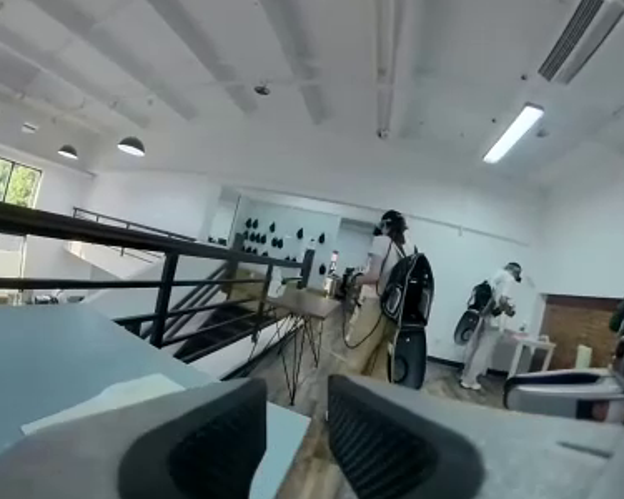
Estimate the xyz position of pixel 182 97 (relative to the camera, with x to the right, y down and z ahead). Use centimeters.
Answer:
(-247.3, -296.1, 407.9)

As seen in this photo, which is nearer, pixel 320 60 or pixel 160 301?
pixel 160 301

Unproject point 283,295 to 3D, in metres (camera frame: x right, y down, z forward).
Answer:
(-0.236, 0.384, 2.070)

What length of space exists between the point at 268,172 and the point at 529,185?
4.587 metres

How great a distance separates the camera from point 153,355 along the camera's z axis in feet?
1.711

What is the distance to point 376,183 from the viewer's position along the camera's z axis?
13.118ft

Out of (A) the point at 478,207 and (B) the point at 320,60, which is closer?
(B) the point at 320,60

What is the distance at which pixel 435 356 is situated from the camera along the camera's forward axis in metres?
3.560

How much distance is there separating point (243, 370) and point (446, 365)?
324.5cm

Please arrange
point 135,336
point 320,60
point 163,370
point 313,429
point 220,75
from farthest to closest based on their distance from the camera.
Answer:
1. point 220,75
2. point 320,60
3. point 313,429
4. point 135,336
5. point 163,370

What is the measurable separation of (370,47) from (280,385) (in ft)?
11.882

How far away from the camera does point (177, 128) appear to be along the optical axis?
4982 millimetres

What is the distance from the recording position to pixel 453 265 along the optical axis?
3631mm

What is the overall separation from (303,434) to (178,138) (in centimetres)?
607.3

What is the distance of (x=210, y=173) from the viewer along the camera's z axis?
4.725 meters

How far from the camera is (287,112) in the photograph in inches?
167.84

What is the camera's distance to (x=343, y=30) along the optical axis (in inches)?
89.05

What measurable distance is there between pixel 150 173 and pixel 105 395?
19.888ft

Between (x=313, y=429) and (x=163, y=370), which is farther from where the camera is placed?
(x=313, y=429)

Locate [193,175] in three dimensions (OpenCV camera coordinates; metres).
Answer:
(-2.444, -1.554, 4.808)

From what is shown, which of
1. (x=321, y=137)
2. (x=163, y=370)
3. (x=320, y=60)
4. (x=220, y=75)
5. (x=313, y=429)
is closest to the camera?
(x=163, y=370)

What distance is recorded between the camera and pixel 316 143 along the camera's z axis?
4303mm

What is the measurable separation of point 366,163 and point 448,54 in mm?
2132
